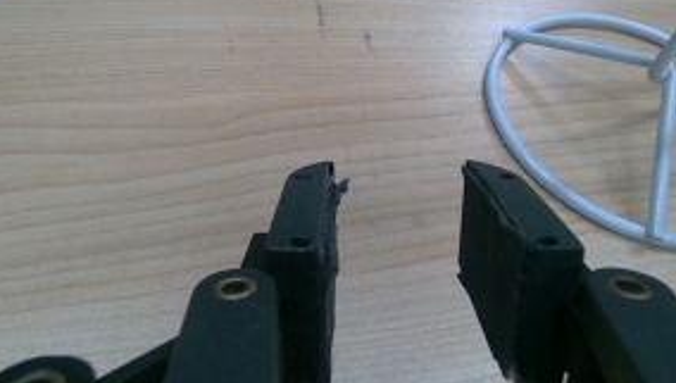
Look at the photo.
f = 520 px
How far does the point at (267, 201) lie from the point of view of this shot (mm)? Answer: Approx. 186 millimetres
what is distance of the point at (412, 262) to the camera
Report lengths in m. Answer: Approx. 0.178 metres
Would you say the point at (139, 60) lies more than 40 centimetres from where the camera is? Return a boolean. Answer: False
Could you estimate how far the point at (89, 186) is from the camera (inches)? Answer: Approx. 7.2 inches
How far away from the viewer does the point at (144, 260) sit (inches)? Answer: Approx. 6.6 inches
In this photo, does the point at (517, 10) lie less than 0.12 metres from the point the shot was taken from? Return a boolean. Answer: False
